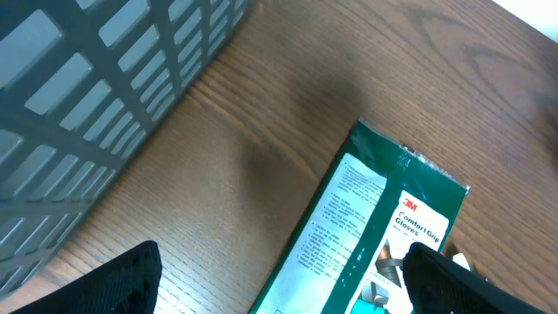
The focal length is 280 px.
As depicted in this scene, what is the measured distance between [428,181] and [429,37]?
18.6cm

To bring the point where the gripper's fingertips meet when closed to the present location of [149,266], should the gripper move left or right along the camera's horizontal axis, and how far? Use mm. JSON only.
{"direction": "left", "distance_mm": 40}

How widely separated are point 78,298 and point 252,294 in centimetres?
21.6

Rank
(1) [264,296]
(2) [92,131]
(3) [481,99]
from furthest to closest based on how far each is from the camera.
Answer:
(3) [481,99]
(1) [264,296]
(2) [92,131]

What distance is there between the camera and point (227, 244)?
0.848ft

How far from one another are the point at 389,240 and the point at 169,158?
223 millimetres

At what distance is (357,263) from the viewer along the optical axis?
0.850ft

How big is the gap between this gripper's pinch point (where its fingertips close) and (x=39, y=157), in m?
0.108

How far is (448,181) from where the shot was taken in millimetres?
304

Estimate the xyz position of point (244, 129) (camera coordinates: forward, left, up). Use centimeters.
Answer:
(28.5, 3.6, 2.8)

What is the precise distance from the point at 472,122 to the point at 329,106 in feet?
0.589

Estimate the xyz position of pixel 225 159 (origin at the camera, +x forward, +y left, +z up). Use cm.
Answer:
(27.5, 5.4, -0.1)

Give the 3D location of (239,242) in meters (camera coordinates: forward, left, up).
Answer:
(0.261, 0.038, -0.078)

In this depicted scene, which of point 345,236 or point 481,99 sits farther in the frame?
point 481,99

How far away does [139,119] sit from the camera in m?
0.190

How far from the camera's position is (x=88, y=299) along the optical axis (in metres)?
0.061

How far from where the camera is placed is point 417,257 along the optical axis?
88mm

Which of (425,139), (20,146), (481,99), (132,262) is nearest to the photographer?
(132,262)

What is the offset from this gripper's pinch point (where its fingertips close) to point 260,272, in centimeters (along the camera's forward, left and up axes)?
(16.3, 1.8, -7.1)

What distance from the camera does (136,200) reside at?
254 millimetres

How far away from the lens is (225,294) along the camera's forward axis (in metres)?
0.249

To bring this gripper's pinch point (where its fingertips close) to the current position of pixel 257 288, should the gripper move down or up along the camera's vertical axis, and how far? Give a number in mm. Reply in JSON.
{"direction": "down", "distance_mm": 84}

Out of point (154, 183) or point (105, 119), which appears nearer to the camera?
point (105, 119)

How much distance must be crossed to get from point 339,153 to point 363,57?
0.124 meters

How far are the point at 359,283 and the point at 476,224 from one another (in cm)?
15.6

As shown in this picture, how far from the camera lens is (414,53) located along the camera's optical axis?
1.122ft

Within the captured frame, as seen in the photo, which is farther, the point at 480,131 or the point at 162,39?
the point at 480,131
